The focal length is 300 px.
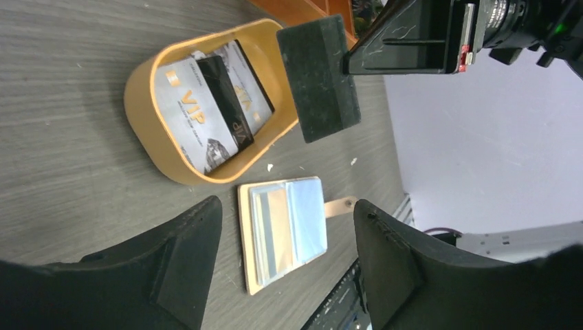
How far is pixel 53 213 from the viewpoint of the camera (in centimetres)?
16.6

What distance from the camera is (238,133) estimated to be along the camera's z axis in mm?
270

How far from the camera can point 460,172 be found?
0.712m

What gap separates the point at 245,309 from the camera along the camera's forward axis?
0.908 ft

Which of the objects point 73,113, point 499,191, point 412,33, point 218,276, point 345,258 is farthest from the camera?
point 499,191

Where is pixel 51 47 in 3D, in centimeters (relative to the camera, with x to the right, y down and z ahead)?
(-14.2, -7.1, 17.4)

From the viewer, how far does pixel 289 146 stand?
36.6 cm

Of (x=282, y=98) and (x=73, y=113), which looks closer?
(x=73, y=113)

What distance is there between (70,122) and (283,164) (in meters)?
0.215

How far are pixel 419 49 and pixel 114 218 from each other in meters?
0.256

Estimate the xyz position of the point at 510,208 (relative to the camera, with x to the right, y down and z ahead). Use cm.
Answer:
(50.4, 9.6, 67.6)

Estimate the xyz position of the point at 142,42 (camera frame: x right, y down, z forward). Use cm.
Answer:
(-11.2, -9.3, 22.2)

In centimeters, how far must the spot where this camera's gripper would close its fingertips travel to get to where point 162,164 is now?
10.4

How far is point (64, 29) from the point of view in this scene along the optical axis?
7.10 inches

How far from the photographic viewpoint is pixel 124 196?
199 mm

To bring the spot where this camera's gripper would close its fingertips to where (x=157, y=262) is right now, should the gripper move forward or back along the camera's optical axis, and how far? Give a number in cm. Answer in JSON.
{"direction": "back", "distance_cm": 7.2}

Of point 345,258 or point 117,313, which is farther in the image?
point 345,258

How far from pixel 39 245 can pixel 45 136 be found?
6.1 cm

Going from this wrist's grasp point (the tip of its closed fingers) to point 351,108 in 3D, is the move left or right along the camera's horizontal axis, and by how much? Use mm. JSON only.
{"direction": "right", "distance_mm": 49}

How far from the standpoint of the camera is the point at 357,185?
523 mm

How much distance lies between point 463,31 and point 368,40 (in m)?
0.071

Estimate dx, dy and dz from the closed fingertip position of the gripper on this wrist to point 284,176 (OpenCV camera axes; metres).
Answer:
(-0.005, -0.007, 0.201)

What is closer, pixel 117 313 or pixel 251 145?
pixel 117 313

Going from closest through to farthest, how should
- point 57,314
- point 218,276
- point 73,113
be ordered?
point 57,314, point 73,113, point 218,276

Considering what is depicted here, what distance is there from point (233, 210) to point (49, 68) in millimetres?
169

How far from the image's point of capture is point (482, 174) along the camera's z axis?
68.9cm

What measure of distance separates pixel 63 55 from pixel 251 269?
21.8 centimetres
